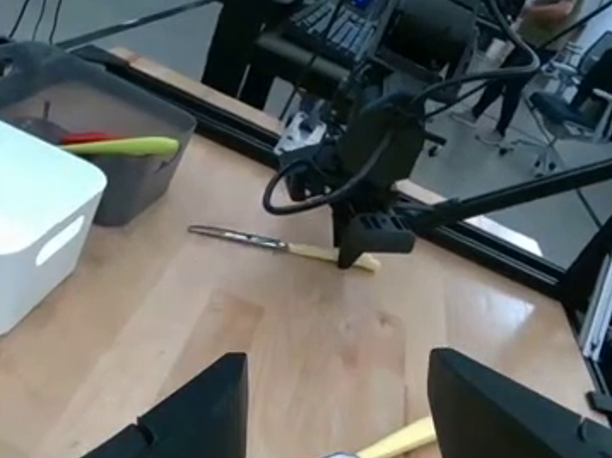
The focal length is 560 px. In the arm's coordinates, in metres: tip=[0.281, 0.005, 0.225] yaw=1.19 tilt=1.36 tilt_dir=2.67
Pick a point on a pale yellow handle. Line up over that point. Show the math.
Pale yellow handle: at (412, 436)
Where the gripper would land: below the picture
Offset right in the picture ~ 0.180 m
Offset up in the picture ~ 0.205 m
Picture right, in the arm's axes = (cos(yaw), sin(yaw)) = (cos(1.19), sin(1.19)) = (0.372, 0.928)
Picture up, in the arm's axes = (-sin(yaw), cos(yaw)) = (-0.928, 0.372)
Move = offset right * picture right + offset up * picture up = 0.180 * (0.372, 0.928) + 0.205 * (-0.928, 0.372) = (-0.123, 0.243) m
New position = tip + move = (0.281, 0.005) + (-0.123, 0.243) = (0.158, 0.248) m
Distance to move = sqrt((-0.123)**2 + 0.243**2) = 0.272 m
Lined up before moving (within 0.02 m)? 0.272 >= 0.02, so no
